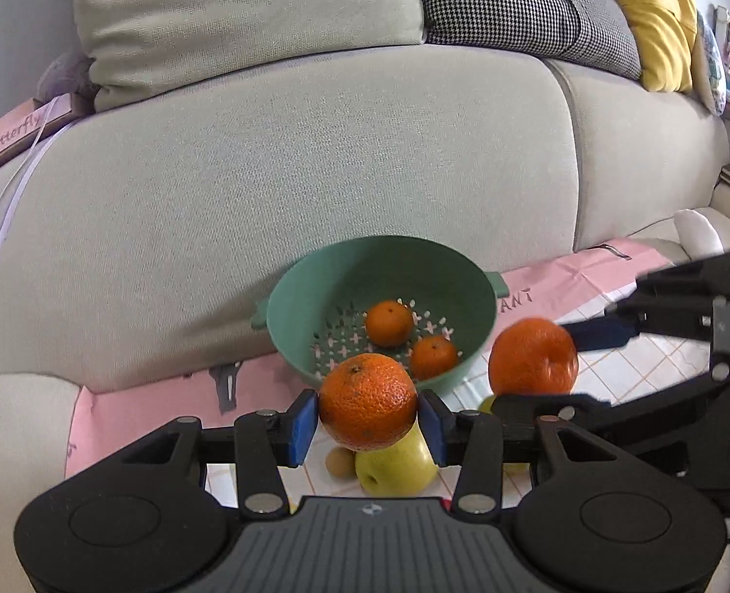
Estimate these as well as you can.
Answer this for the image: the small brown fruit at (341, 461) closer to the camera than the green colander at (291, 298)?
Yes
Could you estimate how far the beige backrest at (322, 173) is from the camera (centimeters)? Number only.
34.1
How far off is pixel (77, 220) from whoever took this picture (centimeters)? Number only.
27.3
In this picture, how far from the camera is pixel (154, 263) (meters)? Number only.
0.313
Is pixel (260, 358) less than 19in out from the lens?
Yes
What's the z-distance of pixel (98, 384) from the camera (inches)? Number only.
13.4
